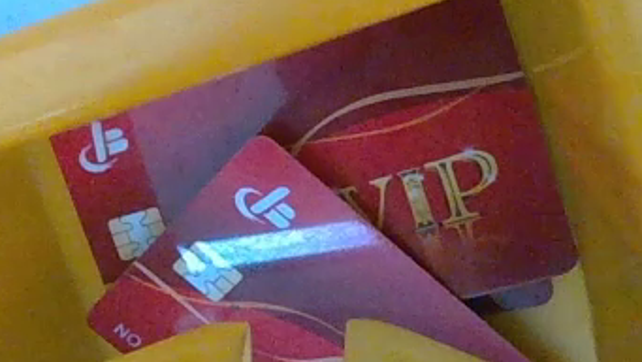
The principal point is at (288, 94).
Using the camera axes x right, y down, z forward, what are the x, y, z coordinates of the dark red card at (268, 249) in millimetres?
(-3, 27, 129)
